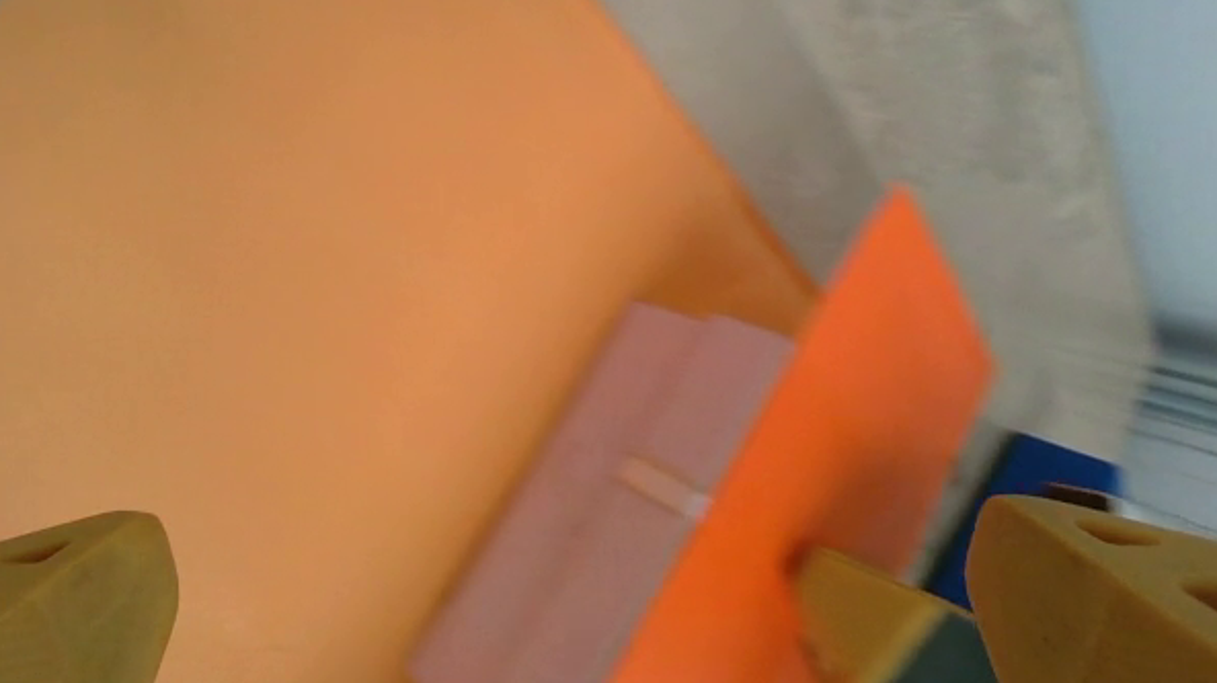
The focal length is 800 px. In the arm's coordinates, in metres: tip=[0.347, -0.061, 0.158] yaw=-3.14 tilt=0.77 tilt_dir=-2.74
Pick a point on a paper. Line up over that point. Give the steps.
Paper: pixel (259, 232)
Going straight down, the gripper lands at: (187, 308)
Offset right in the picture ≈ 0.019 m
Offset up in the picture ≈ 0.017 m
Picture right, in the arm's axes = (cos(yaw), sin(yaw)) = (cos(-3.14), sin(-3.14)) = (-1.000, -0.002)
Picture up, in the arm's axes = (-sin(yaw), cos(yaw)) = (0.002, -1.000)
Move = offset right * picture right + offset up * picture up = 0.019 * (-1.000, -0.002) + 0.017 * (0.002, -1.000) = (-0.019, -0.017) m
New position = tip + move = (0.347, -0.061) + (-0.019, -0.017) = (0.328, -0.078) m
Length of the move = sqrt((-0.019)^2 + (-0.017)^2) = 0.025 m
Already lined up (within 0.02 m)? 0.025 >= 0.02, so no
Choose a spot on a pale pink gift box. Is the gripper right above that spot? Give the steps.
Pale pink gift box: pixel (596, 571)
Going straight down, the gripper lands at: (187, 308)
Offset right in the picture ≈ 0.094 m
Offset up in the picture ≈ -0.087 m
Picture right, in the arm's axes = (cos(yaw), sin(yaw)) = (cos(-3.14), sin(-3.14)) = (-1.000, -0.002)
Picture up, in the arm's axes = (-sin(yaw), cos(yaw)) = (0.002, -1.000)
Move = offset right * picture right + offset up * picture up = 0.094 * (-1.000, -0.002) + (-0.087) * (0.002, -1.000) = (-0.094, 0.087) m
New position = tip + move = (0.347, -0.061) + (-0.094, 0.087) = (0.253, 0.026) m
Length of the move = sqrt((-0.094)^2 + 0.087^2) = 0.128 m
Lined up (within 0.02 m)? 0.128 >= 0.02, so no
